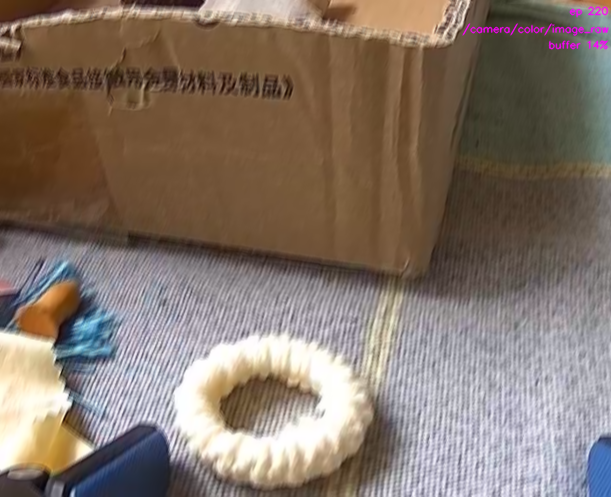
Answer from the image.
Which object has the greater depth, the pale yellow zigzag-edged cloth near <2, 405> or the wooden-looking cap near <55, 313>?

the wooden-looking cap

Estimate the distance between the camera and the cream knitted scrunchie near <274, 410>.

16.0 cm

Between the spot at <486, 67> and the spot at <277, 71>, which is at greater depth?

the spot at <486, 67>

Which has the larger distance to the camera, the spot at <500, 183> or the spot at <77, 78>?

the spot at <500, 183>

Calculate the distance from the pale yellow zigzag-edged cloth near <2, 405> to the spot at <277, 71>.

10.7 cm

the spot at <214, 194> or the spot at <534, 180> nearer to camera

the spot at <214, 194>

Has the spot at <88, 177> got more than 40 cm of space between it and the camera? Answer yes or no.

no

